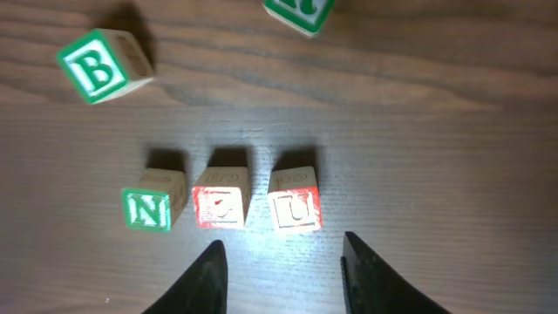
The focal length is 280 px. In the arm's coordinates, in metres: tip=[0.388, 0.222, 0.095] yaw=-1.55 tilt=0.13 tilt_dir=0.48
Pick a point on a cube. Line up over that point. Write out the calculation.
Cube: pixel (103, 62)
Spot straight below the gripper: (285, 160)
Offset right in the image ≈ -0.096 m
Offset up in the image ≈ 0.063 m
Image right, in the arm's axes = (cos(yaw), sin(yaw)) = (cos(-1.55), sin(-1.55)) = (0.021, -1.000)
Image up, in the arm's axes = (-sin(yaw), cos(yaw)) = (1.000, 0.021)
Move = offset right × image right + offset up × image up = -0.096 × (0.021, -1.000) + 0.063 × (1.000, 0.021) = (0.061, 0.097) m
Target = tip + move = (0.388, 0.222) + (0.061, 0.097) = (0.449, 0.319) m
Length of the move = √(0.061² + 0.097²) = 0.115 m
Lined up before the move (within 0.02 m)? 0.115 ≥ 0.02, so no
